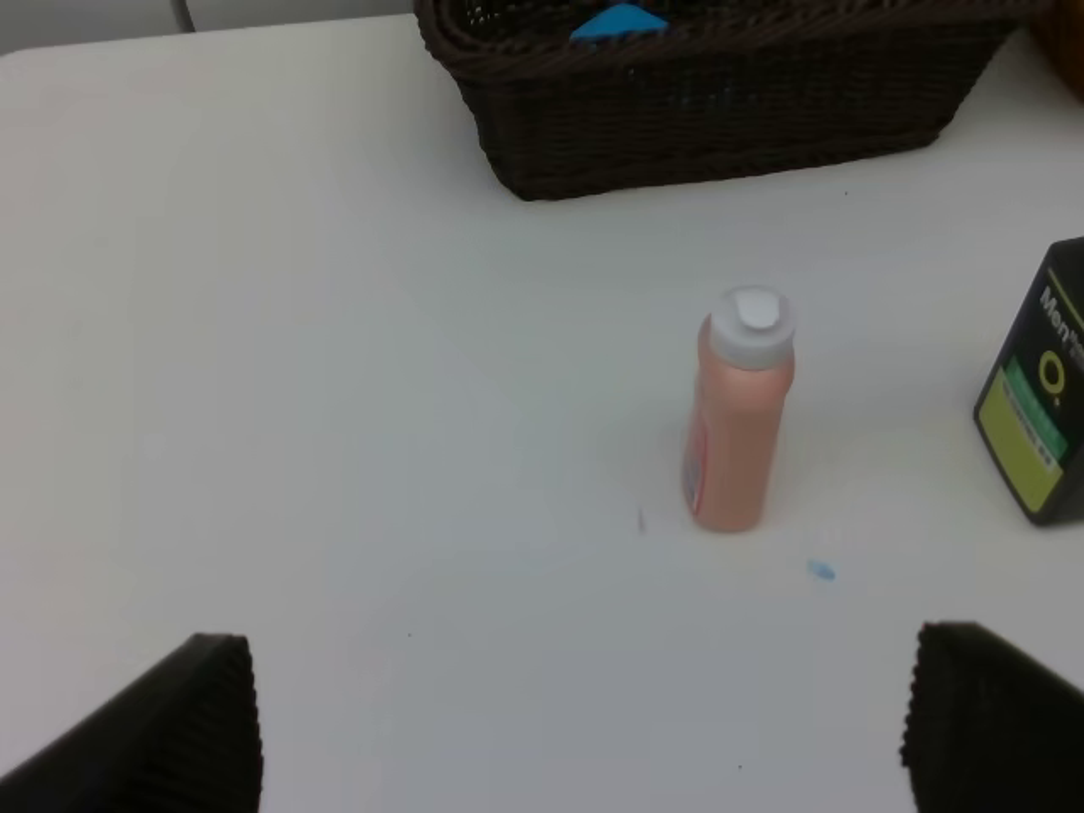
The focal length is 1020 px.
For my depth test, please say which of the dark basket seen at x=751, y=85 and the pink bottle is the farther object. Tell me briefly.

The dark basket, it's more distant.

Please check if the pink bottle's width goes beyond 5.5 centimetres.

Nope.

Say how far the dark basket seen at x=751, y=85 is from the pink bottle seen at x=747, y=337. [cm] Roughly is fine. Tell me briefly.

22 centimetres or so.

